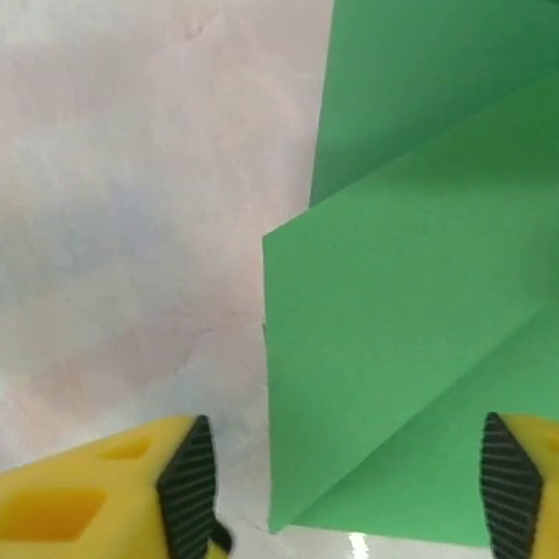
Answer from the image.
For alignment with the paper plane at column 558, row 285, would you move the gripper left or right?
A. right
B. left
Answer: A
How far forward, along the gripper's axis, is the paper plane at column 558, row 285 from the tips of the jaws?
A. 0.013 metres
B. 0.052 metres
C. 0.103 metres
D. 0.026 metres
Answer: D
